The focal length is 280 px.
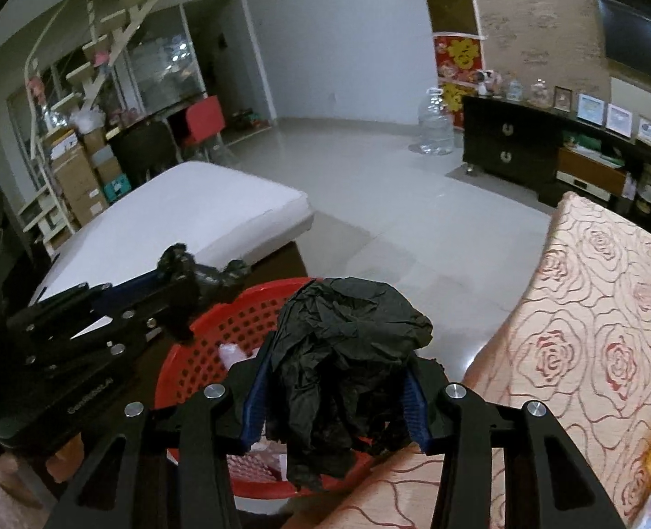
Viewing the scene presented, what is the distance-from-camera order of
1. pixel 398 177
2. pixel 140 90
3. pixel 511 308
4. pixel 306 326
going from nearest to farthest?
pixel 306 326 < pixel 511 308 < pixel 398 177 < pixel 140 90

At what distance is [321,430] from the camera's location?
0.289ft

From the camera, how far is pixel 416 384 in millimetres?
79

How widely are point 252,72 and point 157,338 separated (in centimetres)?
375.9

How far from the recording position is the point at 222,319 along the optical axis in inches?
10.77

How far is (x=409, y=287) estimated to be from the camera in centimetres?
84.7

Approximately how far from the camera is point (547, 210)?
972 mm

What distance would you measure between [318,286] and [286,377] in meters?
0.037

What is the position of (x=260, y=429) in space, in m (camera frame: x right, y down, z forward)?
(-0.020, 0.049, 0.073)

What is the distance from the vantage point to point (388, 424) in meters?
0.091

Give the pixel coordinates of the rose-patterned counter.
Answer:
(613, 335)

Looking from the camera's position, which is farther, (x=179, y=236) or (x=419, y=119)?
(x=419, y=119)

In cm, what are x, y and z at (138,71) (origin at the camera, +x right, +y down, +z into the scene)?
(-212.8, -217.7, 208.8)

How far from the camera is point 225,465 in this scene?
0.174ft

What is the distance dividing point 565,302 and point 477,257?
0.681 metres

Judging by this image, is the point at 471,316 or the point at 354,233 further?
the point at 354,233

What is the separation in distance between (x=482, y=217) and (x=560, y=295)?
2.926 feet

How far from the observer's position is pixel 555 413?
16.1 centimetres
